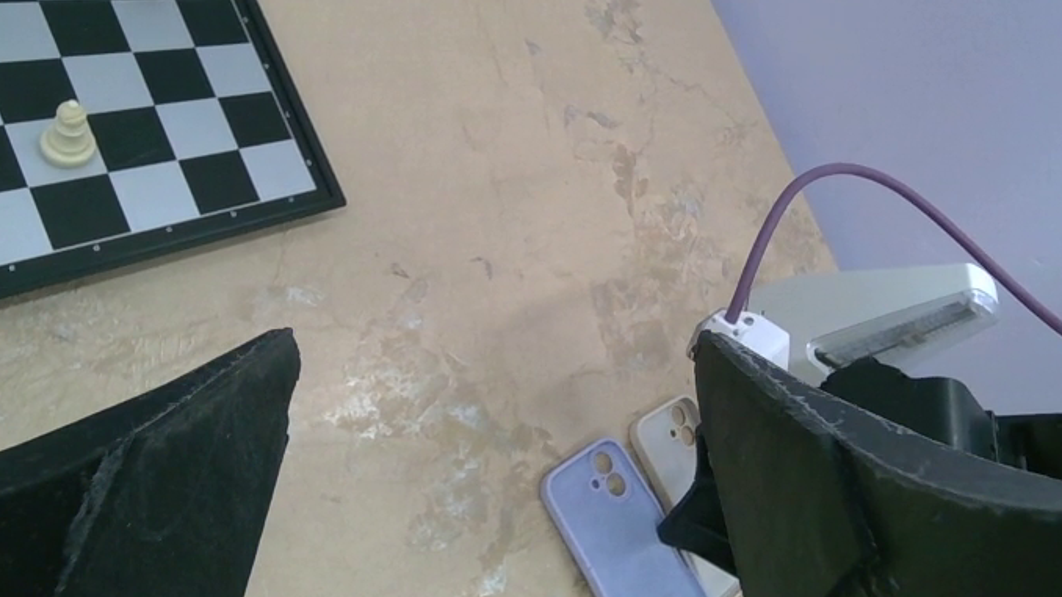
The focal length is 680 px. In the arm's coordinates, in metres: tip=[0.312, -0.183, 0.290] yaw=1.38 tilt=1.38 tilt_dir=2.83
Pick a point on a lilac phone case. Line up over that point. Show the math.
Lilac phone case: pixel (635, 569)
Going straight down, the gripper lands at: (230, 493)
Error right in the image ~ 0.279 m
Error up in the image ~ -0.030 m
Image right, in the arm's axes = (cos(yaw), sin(yaw)) = (cos(1.38), sin(1.38)) = (0.190, 0.982)
Image up, in the arm's axes = (-sin(yaw), cos(yaw)) = (-0.982, 0.190)
Move = error right * image right + error up * image up = 0.279 * (0.190, 0.982) + (-0.030) * (-0.982, 0.190) = (0.082, 0.268) m
Target = tip + move = (0.312, -0.183) + (0.082, 0.268) = (0.394, 0.085) m
Length of the move = sqrt(0.082**2 + 0.268**2) = 0.280 m
Lined up already (within 0.02 m)? 0.280 >= 0.02, so no
